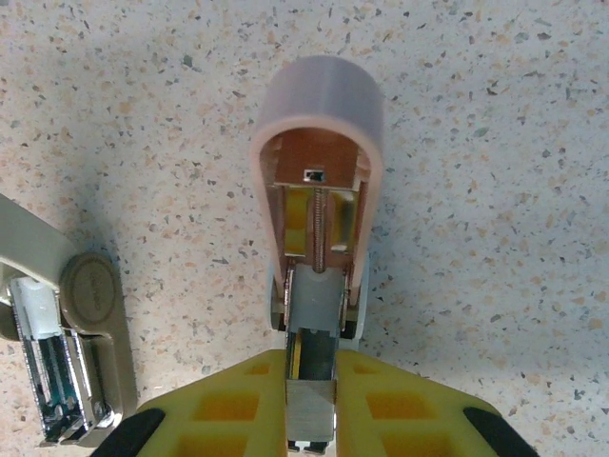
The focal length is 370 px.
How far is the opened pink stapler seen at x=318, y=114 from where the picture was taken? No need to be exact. 0.05 m
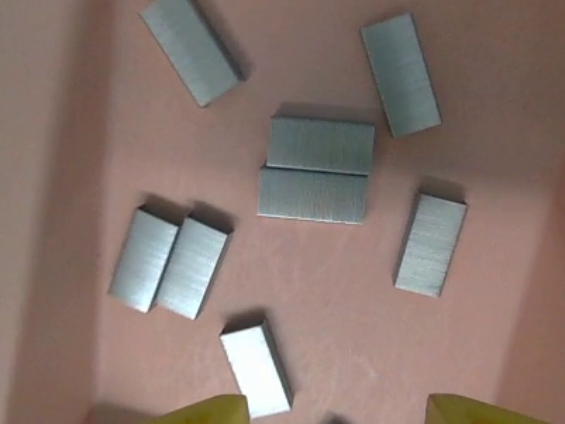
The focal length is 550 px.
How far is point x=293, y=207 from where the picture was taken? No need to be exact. 0.14 m
